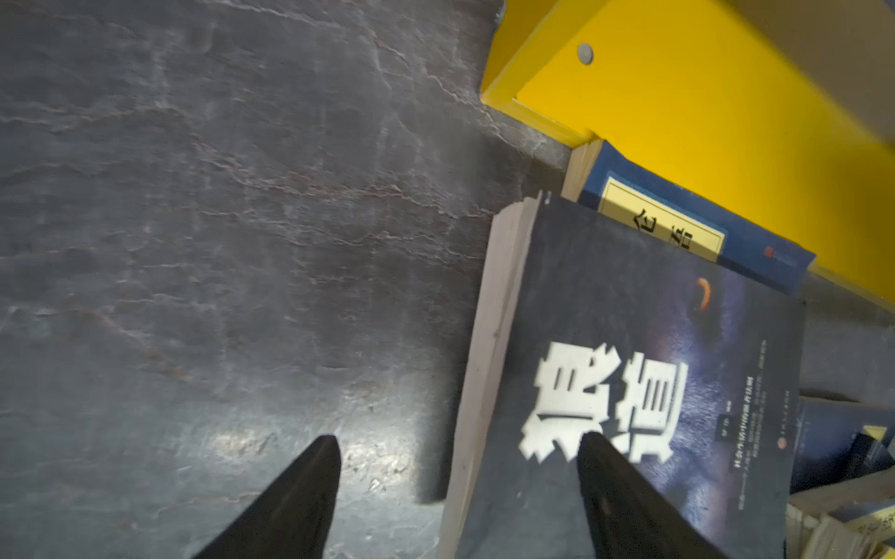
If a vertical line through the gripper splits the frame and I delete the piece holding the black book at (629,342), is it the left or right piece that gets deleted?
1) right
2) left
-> 1
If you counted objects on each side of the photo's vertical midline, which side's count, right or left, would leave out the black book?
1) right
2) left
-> 2
